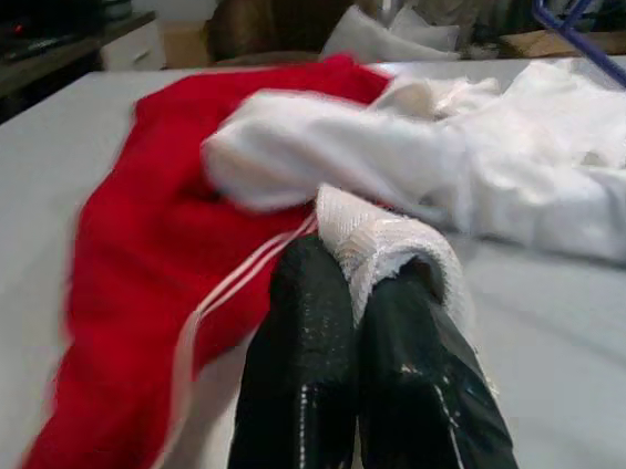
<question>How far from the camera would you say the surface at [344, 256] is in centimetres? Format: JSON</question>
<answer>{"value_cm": 7.7}</answer>
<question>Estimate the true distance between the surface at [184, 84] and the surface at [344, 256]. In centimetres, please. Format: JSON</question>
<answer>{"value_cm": 30.5}</answer>
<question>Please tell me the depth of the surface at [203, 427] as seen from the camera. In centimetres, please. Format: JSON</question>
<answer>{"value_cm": 20.2}</answer>
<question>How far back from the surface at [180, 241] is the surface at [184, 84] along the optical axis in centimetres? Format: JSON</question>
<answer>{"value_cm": 9.7}</answer>
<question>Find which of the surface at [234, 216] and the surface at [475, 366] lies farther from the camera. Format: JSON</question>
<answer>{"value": "surface at [234, 216]"}</answer>
